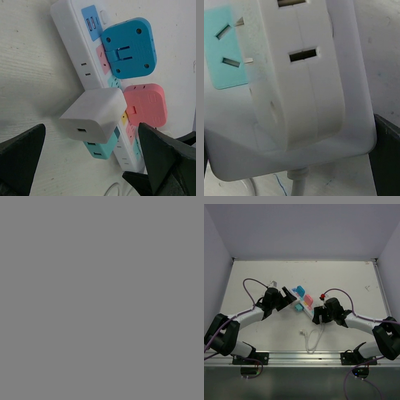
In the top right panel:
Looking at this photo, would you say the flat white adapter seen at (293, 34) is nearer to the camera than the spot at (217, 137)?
yes
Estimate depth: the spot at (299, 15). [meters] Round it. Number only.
0.08
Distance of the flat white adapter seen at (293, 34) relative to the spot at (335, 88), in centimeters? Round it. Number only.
2
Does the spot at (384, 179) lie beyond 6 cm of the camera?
yes
